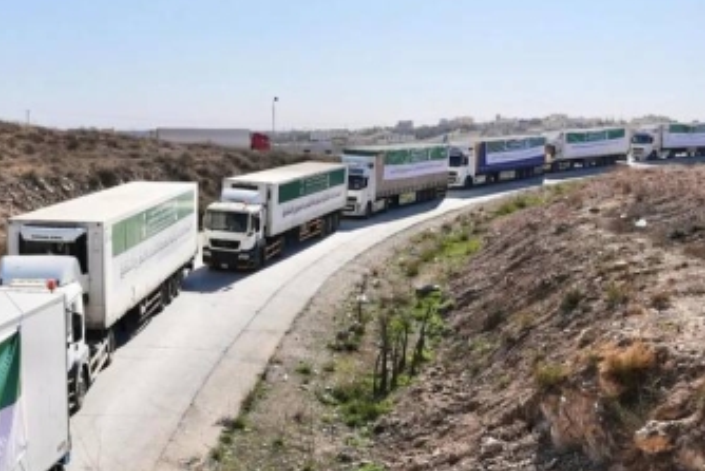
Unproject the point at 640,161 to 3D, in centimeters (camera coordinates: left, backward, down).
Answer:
(-2296, -7079, -585)

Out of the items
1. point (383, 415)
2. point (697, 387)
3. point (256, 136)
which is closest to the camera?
point (697, 387)

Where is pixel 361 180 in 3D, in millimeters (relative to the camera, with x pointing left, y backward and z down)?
(-450, -44865, -2841)

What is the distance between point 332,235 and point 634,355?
27.1m

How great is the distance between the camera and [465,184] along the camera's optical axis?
5816 centimetres

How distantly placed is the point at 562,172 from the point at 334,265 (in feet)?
126

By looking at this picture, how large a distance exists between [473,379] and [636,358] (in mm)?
5343

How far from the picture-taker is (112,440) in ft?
49.8

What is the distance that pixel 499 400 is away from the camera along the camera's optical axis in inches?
616

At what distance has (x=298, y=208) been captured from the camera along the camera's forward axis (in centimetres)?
3473

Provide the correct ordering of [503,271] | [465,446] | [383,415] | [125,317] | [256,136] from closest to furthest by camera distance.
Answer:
1. [465,446]
2. [383,415]
3. [125,317]
4. [503,271]
5. [256,136]

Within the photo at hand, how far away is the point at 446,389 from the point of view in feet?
58.5

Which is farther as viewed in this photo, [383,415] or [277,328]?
[277,328]

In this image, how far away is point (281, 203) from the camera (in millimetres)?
32776

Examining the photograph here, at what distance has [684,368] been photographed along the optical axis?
41.0 ft

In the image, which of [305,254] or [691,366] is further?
[305,254]

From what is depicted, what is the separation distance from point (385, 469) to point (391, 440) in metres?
1.29

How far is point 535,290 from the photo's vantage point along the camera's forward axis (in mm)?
22022

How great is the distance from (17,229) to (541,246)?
51.3ft

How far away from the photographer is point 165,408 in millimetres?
16919

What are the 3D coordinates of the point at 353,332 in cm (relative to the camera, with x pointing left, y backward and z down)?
(-1, -2322, 265)

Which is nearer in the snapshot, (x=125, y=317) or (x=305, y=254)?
(x=125, y=317)

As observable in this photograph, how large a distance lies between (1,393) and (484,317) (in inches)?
569
